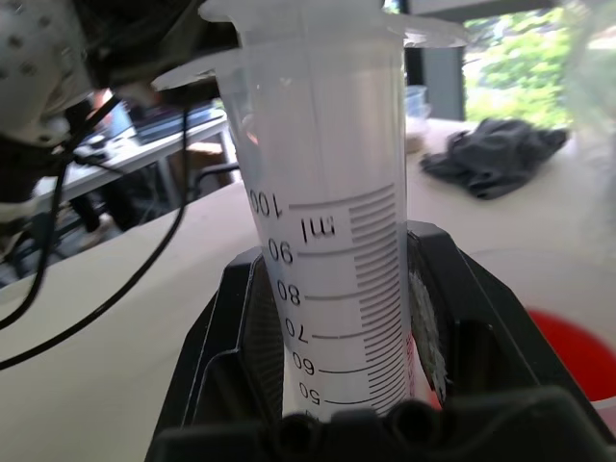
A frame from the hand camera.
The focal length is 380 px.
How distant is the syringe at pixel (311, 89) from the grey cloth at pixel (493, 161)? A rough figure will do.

Looks like 47 centimeters.

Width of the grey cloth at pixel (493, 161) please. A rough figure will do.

Something like 15 centimeters.

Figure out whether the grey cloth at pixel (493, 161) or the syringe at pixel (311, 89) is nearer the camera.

The syringe is nearer.

